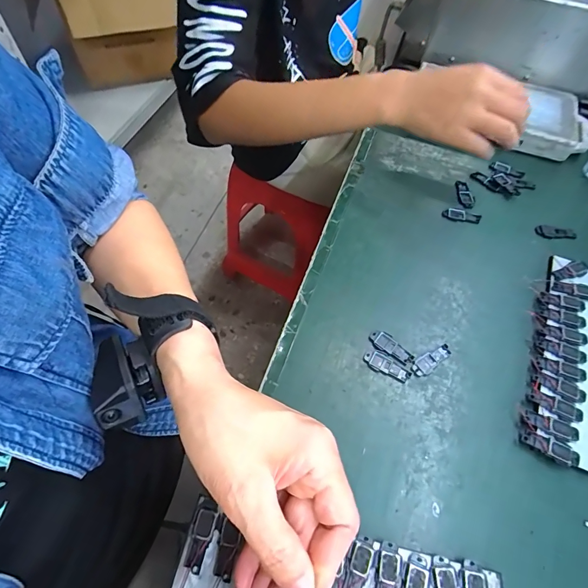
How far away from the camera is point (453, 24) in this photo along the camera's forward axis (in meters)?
0.492

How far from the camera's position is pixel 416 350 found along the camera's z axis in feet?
1.078

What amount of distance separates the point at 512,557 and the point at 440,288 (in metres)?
0.213

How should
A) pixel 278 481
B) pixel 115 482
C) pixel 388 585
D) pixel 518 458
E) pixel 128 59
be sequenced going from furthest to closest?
pixel 128 59 > pixel 115 482 > pixel 518 458 > pixel 388 585 > pixel 278 481

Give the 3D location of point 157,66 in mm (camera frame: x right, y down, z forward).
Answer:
(-424, -709, 1177)

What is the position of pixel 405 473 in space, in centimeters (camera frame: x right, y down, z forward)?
(8.3, 13.3, 28.0)

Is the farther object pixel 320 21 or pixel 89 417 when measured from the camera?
pixel 320 21

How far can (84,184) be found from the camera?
0.891 ft

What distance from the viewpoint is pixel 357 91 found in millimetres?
403

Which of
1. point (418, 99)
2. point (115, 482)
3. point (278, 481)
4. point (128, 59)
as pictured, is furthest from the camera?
point (128, 59)

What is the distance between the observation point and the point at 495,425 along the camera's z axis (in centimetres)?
30.0

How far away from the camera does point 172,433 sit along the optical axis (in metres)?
0.392

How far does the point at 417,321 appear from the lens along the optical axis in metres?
0.342

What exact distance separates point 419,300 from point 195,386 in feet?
0.749

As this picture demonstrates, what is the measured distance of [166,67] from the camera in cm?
117.6

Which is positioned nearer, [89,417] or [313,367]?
[89,417]

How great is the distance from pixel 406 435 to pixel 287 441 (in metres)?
0.136

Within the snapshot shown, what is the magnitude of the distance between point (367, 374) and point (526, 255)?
0.214m

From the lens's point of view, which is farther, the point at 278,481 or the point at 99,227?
the point at 99,227

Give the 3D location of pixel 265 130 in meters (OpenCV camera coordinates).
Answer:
(-0.037, -0.211, 0.487)

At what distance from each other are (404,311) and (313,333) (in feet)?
0.288

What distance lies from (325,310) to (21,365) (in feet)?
0.748

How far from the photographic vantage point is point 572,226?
0.412 m
